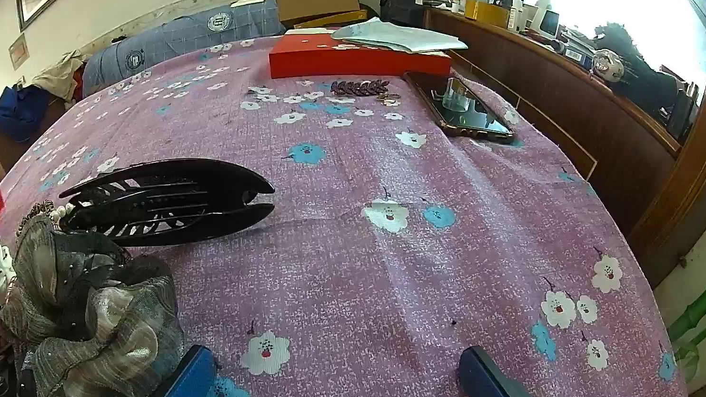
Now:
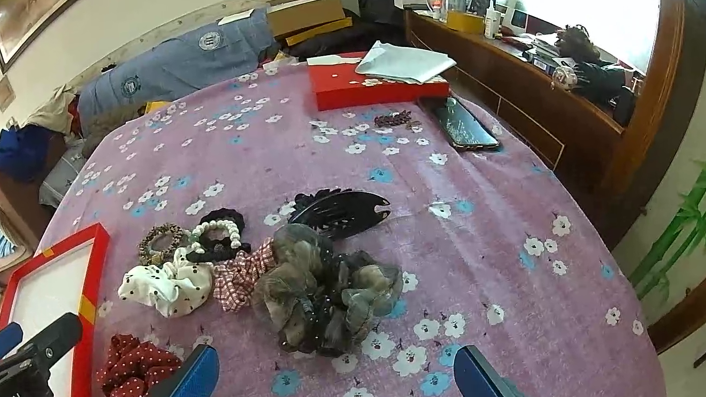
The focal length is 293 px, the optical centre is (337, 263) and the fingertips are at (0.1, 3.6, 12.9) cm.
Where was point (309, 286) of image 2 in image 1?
[39, 322]
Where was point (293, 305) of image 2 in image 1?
[21, 349]
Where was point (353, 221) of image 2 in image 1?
[201, 216]
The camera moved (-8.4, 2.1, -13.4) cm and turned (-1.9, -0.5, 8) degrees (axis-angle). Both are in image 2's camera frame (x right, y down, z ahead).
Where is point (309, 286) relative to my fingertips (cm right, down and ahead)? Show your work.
Same point in image 1: (39, 322)
Lens distortion: too large to triangulate
Depth: about 20.0 cm
Right of the camera = (x - centre x) * depth / focal length = (309 - 337) * 20.0 / 293 = -1.9 cm
Down from the camera = (y - centre y) * depth / focal length = (286 - 263) * 20.0 / 293 = 1.6 cm
From the fingertips = (right, down, depth) - fingertips = (-1.9, 1.6, 20.0) - (0.1, 3.6, 12.9) = (-2.0, -2.0, 7.1) cm
If I closed now, would that point be between the fingertips? no
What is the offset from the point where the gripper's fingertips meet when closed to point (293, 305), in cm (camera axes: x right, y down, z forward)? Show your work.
Same point in image 1: (21, 349)
Lens distortion: too large to triangulate
Depth: about 19.5 cm
Right of the camera = (x - centre x) * depth / focal length = (293 - 337) * 19.5 / 293 = -2.9 cm
Down from the camera = (y - centre y) * depth / focal length = (305 - 263) * 19.5 / 293 = 2.8 cm
From the fingertips = (right, down, depth) - fingertips = (-2.9, 2.8, 19.5) - (0.1, 3.6, 12.9) = (-3.0, -0.8, 6.6) cm
If I closed now, would that point be between the fingertips? no
